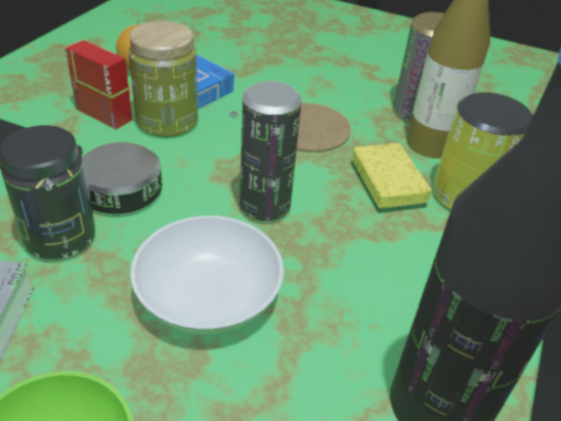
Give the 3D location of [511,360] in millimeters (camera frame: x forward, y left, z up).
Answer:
(353, -136, -88)

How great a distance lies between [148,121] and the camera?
674mm

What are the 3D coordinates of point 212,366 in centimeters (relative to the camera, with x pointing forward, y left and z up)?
(46.6, 5.4, -12.2)

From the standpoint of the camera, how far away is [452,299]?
342mm

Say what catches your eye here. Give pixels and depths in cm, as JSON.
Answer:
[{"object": "can", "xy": [122, 177], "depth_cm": 57.6}, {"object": "bowl", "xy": [207, 274], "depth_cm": 53.2}, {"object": "box", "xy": [99, 83], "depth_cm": 66.4}, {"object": "sponge", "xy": [390, 177], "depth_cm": 62.2}]

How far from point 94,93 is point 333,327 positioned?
15.45 inches

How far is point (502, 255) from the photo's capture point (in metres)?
0.31

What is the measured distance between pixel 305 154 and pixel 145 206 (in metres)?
0.20

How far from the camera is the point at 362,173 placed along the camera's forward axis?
25.25 inches

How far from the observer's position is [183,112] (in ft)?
2.21

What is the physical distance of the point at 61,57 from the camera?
2.682 feet

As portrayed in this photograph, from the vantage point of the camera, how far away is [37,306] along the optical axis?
1.629ft

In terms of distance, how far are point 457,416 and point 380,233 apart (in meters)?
0.23

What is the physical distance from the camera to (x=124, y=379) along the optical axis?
452 millimetres
